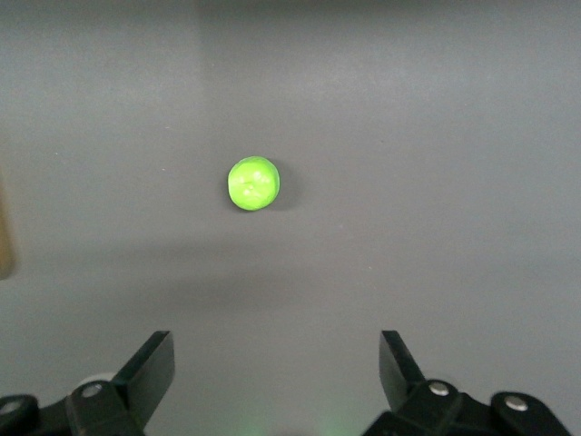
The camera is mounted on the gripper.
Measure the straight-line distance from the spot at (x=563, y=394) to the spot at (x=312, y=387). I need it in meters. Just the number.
0.463

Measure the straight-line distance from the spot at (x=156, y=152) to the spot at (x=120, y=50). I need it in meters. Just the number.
0.151

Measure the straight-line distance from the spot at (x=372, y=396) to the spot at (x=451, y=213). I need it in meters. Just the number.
0.362

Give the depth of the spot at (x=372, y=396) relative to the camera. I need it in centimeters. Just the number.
64.3

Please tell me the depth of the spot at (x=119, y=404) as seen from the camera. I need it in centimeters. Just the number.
9.8

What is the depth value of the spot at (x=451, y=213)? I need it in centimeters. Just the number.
56.3

